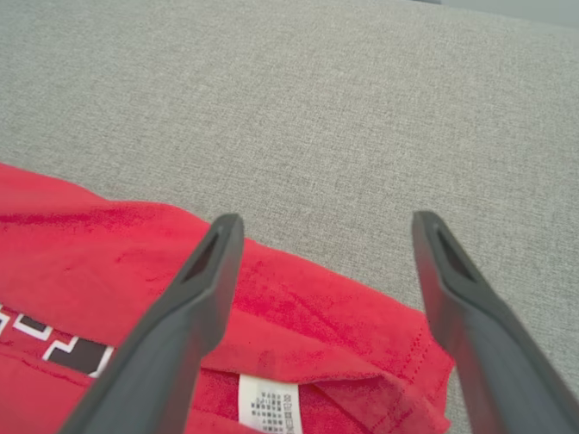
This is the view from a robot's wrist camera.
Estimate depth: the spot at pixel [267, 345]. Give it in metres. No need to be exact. 0.17 metres
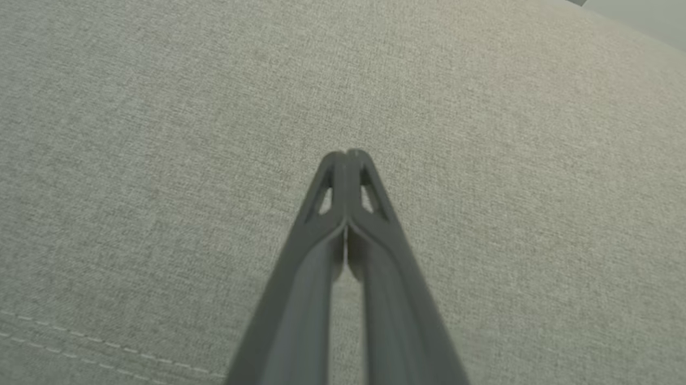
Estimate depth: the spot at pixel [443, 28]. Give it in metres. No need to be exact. 0.28 metres
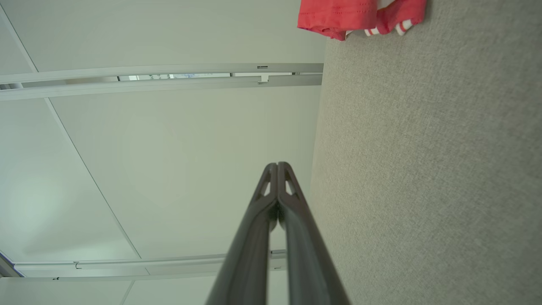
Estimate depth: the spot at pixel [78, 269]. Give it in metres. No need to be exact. 1.21 metres
